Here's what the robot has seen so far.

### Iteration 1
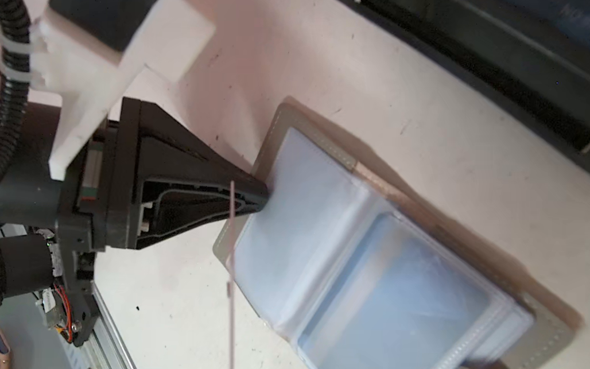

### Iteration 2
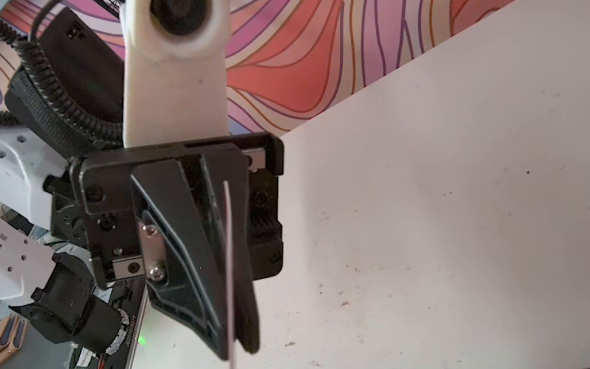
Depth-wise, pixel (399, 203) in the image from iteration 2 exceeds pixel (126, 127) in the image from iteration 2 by 240 mm.
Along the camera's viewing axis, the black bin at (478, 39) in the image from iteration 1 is 137 mm out.
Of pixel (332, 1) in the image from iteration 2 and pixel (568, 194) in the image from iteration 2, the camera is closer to pixel (568, 194) in the image from iteration 2.
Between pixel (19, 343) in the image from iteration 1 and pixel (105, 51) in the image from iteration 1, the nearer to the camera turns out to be pixel (105, 51) in the image from iteration 1.
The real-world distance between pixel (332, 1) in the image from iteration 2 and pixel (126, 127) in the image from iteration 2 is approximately 470 mm.
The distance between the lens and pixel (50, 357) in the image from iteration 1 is 454 mm.
